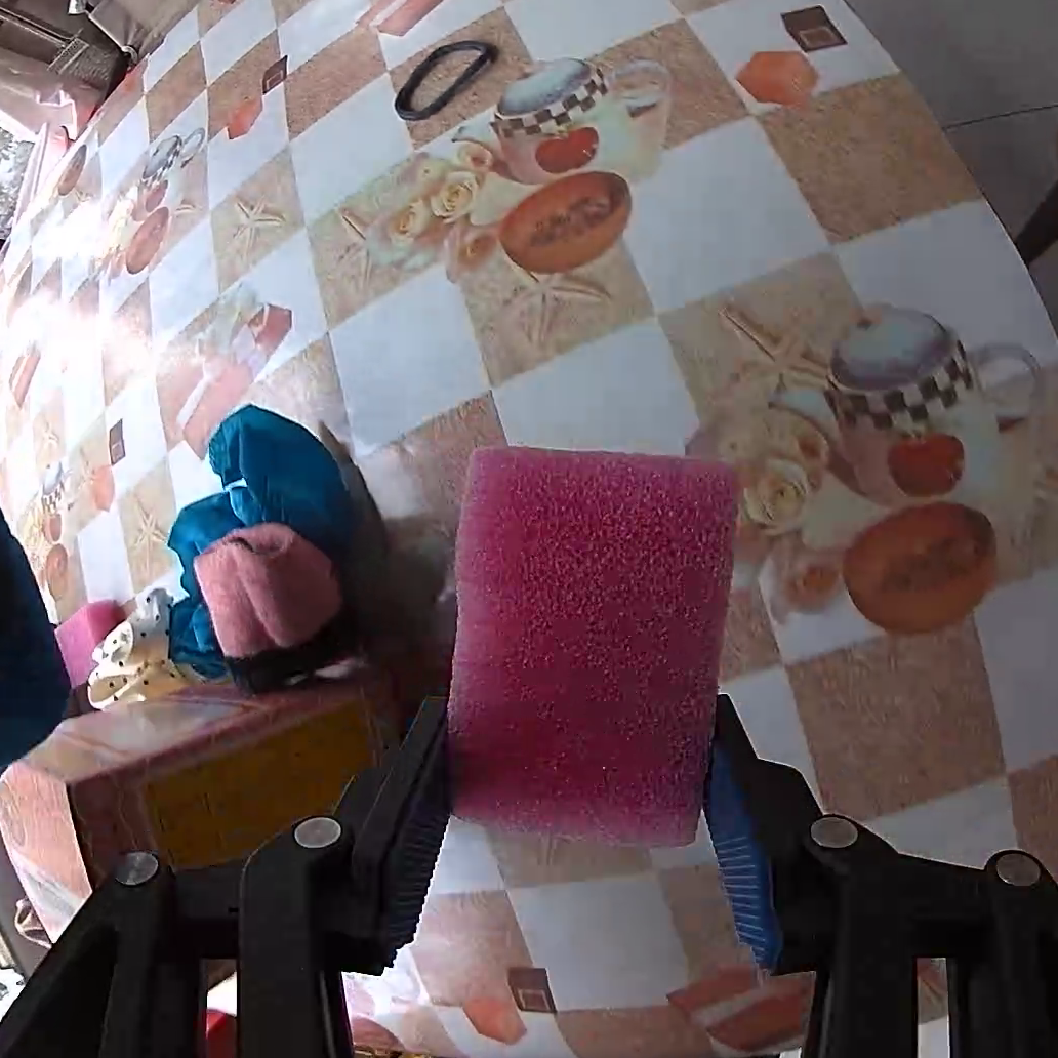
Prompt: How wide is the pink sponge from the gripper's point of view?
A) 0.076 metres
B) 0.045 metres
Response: B

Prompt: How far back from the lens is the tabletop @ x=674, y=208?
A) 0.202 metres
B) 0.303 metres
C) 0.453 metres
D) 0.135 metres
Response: A

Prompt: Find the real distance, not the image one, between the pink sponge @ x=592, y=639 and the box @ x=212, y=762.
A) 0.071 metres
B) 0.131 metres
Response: B

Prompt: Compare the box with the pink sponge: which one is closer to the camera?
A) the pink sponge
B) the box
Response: A

